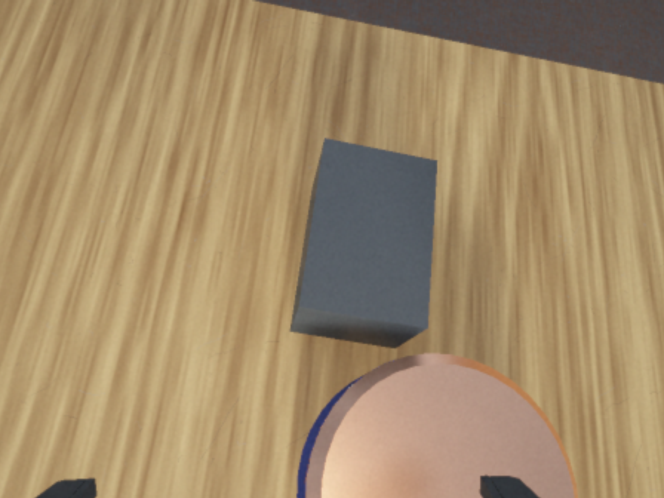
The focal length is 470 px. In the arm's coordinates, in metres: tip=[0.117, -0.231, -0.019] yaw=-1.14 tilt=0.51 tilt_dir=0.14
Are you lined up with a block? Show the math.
Block: pixel (366, 246)
Spot straight below the gripper: (275, 470)
Error right in the image ≈ 0.027 m
Error up in the image ≈ 0.070 m
Image right, in the arm's axes = (cos(yaw), sin(yaw)) = (cos(-1.14), sin(-1.14)) = (0.418, -0.909)
Image up, in the arm's axes = (-sin(yaw), cos(yaw)) = (0.909, 0.418)
Move = error right × image right + error up × image up = 0.027 × (0.418, -0.909) + 0.070 × (0.909, 0.418) = (0.075, 0.005) m
Target = tip + move = (0.117, -0.231) + (0.075, 0.005) = (0.192, -0.226) m
Length of the move = √(0.075² + 0.005²) = 0.075 m
Lined up (within 0.02 m)? 0.075 ≥ 0.02, so no
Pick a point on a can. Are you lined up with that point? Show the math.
Can: pixel (424, 467)
Spot straight below the gripper: (275, 470)
Error right in the image ≈ 0.042 m
Error up in the image ≈ 0.002 m
Image right, in the arm's axes = (cos(yaw), sin(yaw)) = (cos(-1.14), sin(-1.14)) = (0.418, -0.909)
Image up, in the arm's axes = (-sin(yaw), cos(yaw)) = (0.909, 0.418)
Move = error right × image right + error up × image up = 0.042 × (0.418, -0.909) + 0.002 × (0.909, 0.418) = (0.019, -0.037) m
Target = tip + move = (0.117, -0.231) + (0.019, -0.037) = (0.136, -0.268) m
Length of the move = √(0.019² + (-0.037)²) = 0.042 m
Lined up (within 0.02 m)? 0.042 ≥ 0.02, so no
